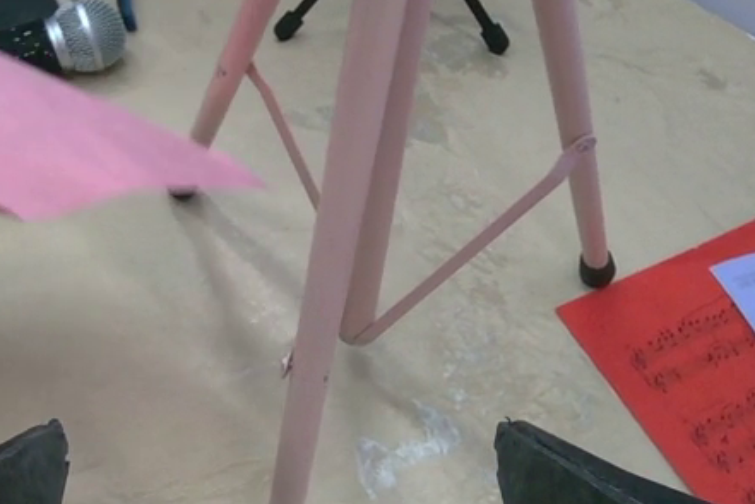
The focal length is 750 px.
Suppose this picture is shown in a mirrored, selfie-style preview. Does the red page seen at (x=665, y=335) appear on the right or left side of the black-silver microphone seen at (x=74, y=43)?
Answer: left
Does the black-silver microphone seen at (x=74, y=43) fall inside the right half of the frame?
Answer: no
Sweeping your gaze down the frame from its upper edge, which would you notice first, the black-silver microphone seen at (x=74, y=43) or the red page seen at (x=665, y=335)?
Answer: the black-silver microphone
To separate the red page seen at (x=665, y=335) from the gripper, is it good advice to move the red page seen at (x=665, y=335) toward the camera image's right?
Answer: yes
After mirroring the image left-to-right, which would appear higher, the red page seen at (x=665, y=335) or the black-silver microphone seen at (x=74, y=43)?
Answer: the black-silver microphone
